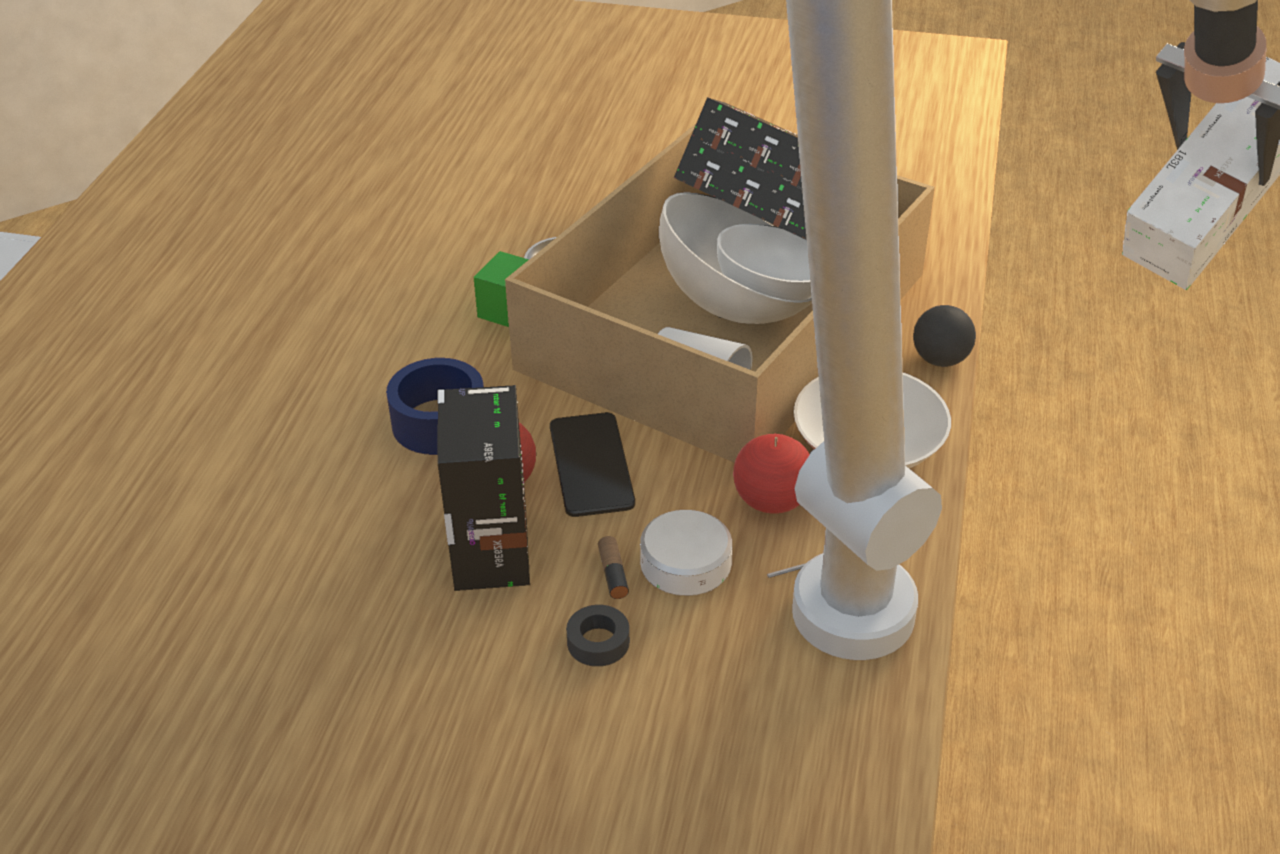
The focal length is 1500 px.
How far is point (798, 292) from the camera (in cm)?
158.0
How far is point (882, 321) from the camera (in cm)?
107.9
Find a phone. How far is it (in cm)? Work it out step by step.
Location: (591, 465)
Edge pixels: (557, 470), (625, 458)
Size in pixels = sqrt((625 - 557)^2 + (470 - 458)^2) = 69 px
Actual size ≈ 7.0 cm
Distance from the camera = focal length * actual size / size in pixels = 1500 * 7.0 / 69 = 152.2 cm
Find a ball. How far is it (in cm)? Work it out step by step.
Location: (944, 335)
Edge pixels: (944, 305), (944, 366)
Size in pixels = 366 - 305 = 61 px
Actual size ≈ 6.5 cm
Distance from the camera = focal length * actual size / size in pixels = 1500 * 6.5 / 61 = 159.8 cm
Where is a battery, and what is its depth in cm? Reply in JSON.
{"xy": [613, 567], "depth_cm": 138.2}
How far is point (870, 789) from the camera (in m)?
1.217
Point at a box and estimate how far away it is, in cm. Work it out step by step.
Location: (746, 165)
Edge pixels: (739, 207), (775, 125)
Size in pixels = sqrt((775 - 739)^2 + (207 - 125)^2) = 90 px
Actual size ≈ 9.7 cm
Distance from the camera = focal length * actual size / size in pixels = 1500 * 9.7 / 90 = 161.7 cm
